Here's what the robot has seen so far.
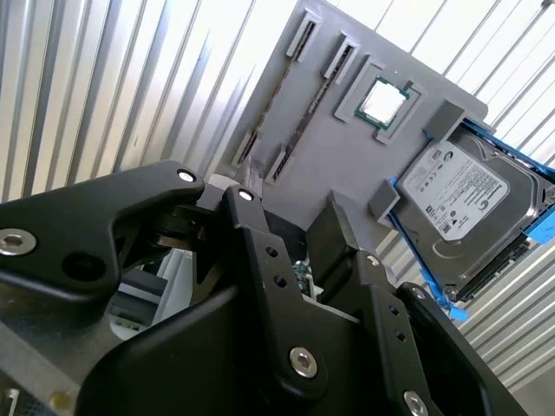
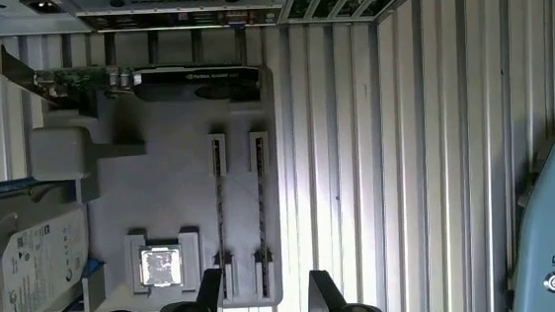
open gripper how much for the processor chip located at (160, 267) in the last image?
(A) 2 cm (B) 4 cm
B

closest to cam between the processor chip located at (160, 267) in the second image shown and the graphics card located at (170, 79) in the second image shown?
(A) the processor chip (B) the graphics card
B

